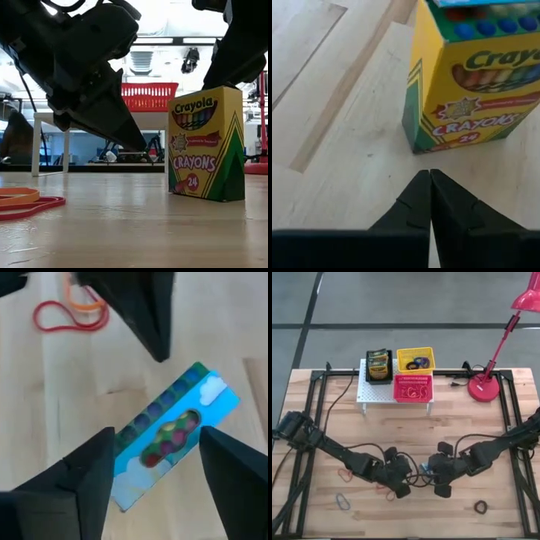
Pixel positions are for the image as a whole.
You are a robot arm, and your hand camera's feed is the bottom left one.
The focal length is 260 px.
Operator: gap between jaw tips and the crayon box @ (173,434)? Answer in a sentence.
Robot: The Euclidean distance from the gripper fingertips to the crayon box @ (173,434) is 11 millimetres.
